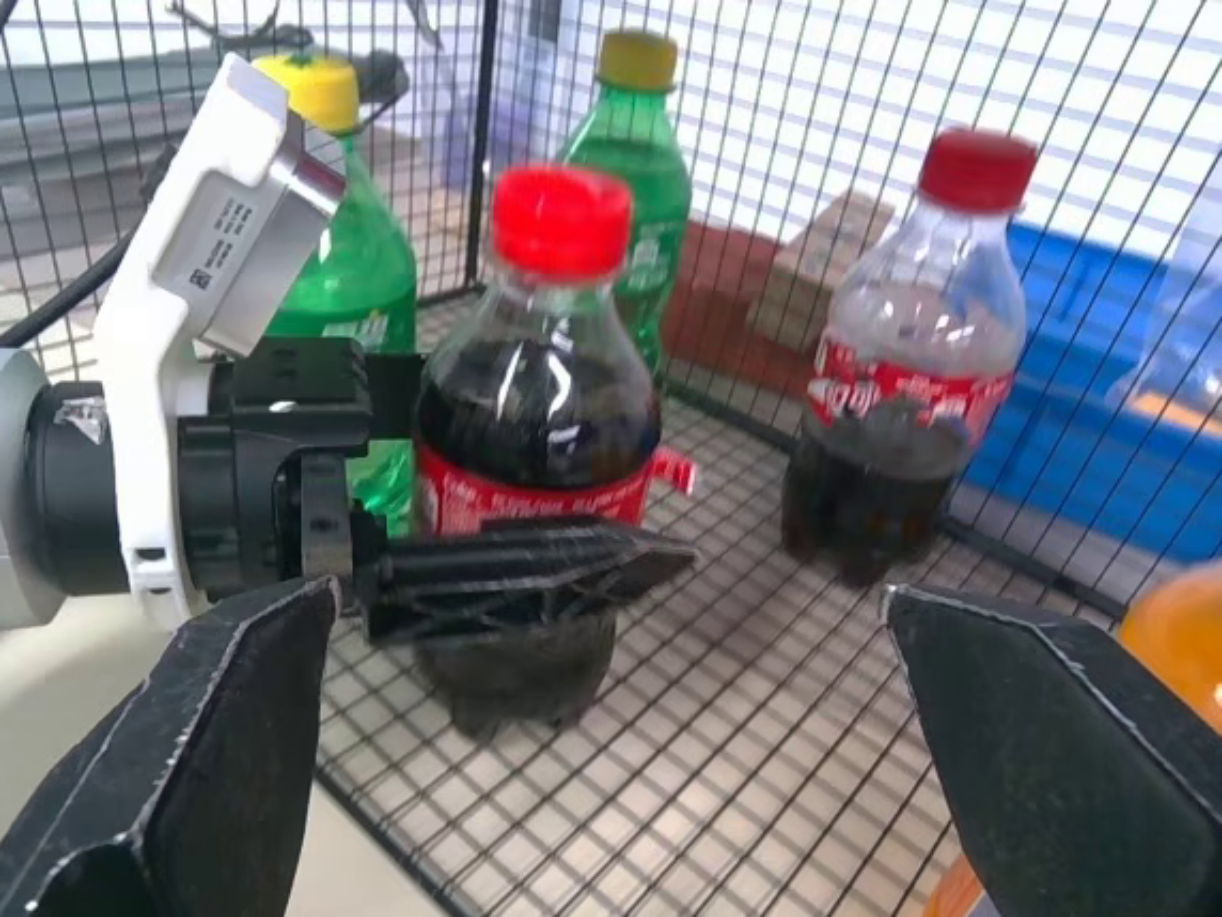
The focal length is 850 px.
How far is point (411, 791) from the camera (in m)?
0.234
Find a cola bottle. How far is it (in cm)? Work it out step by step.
Location: (915, 358)
Opposite edges: (843, 578), (991, 134)
Apparent size = sqrt((991 - 843)^2 + (578 - 134)^2) = 468 px
Physical size ≈ 15.8 cm
Depth = focal length * physical size / apparent size = 850 * 15.8 / 468 = 28.7 cm
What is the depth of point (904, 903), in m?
0.223
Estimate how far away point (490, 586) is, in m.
0.190
